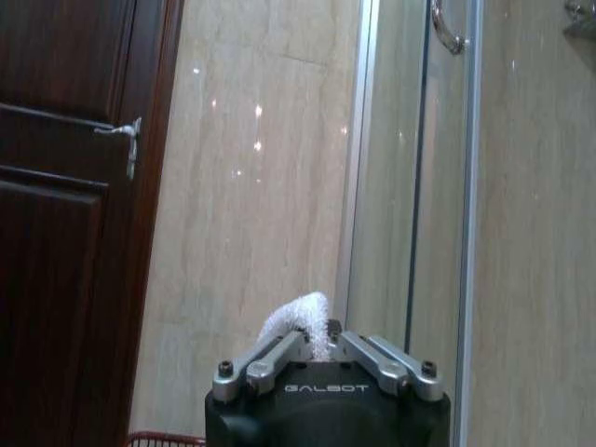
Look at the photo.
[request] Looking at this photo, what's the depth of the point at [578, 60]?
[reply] 92.5 cm.
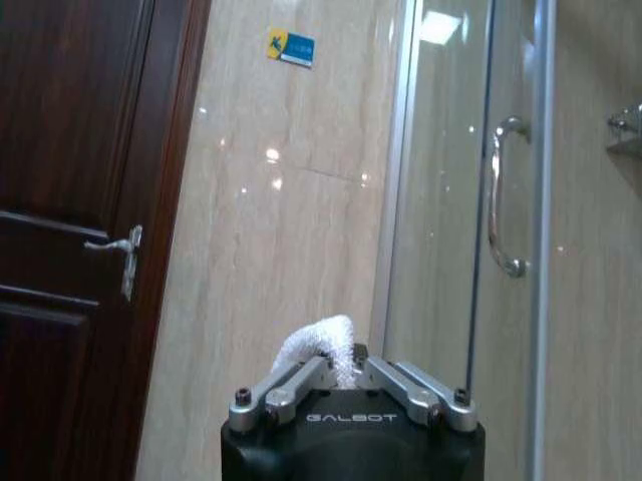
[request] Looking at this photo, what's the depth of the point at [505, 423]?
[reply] 38.2 cm.
